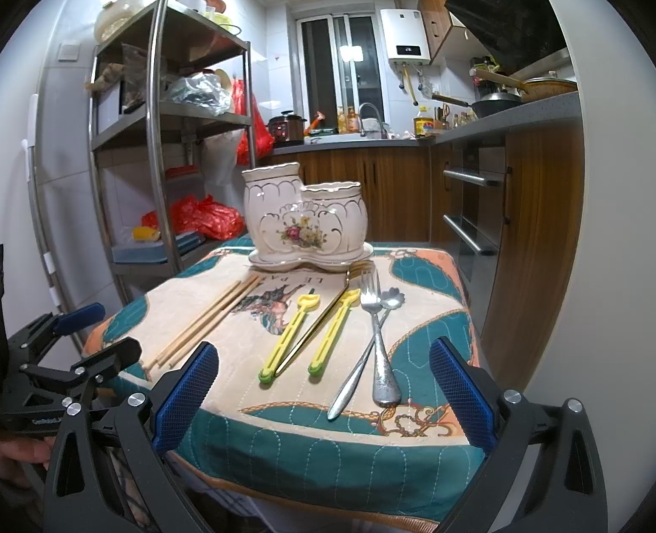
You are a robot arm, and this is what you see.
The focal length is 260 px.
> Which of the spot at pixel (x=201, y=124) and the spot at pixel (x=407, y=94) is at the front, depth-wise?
The spot at pixel (x=201, y=124)
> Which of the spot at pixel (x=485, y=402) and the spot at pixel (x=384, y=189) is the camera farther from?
The spot at pixel (x=384, y=189)
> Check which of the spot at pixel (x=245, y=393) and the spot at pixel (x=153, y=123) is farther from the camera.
The spot at pixel (x=153, y=123)
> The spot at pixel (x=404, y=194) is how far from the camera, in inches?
~63.8 in
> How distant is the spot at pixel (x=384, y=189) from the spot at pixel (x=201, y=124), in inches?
~47.0 in
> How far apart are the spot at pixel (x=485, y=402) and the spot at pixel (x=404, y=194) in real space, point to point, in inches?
~67.0 in
